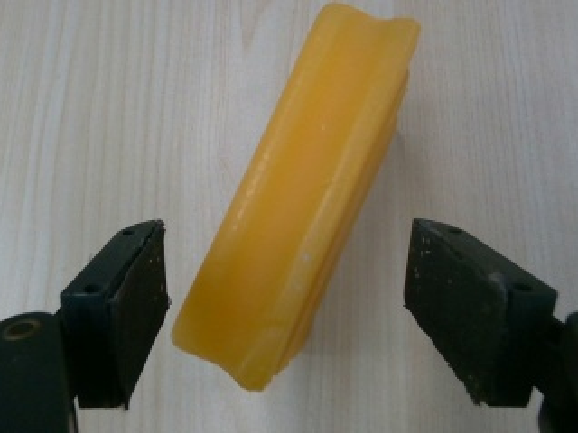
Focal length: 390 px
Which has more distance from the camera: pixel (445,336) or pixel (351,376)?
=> pixel (351,376)
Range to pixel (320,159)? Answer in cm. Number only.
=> 10.5
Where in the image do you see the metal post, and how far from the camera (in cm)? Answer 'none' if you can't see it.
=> none
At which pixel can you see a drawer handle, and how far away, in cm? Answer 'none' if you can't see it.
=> none
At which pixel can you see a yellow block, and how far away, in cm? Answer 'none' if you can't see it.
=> (306,197), 10.3 cm
